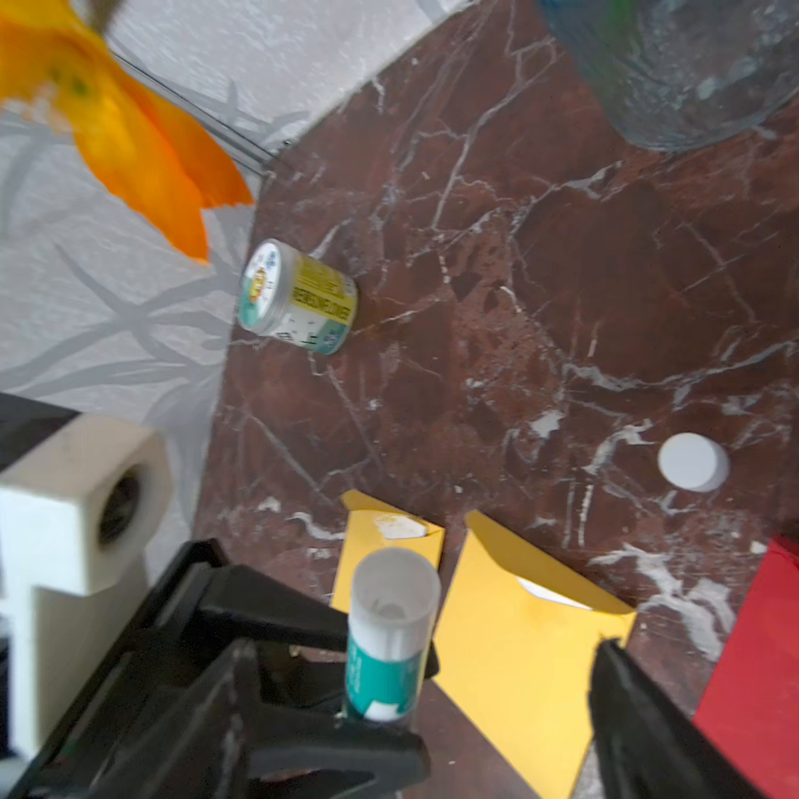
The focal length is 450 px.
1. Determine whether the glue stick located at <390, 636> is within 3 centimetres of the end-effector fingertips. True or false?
true
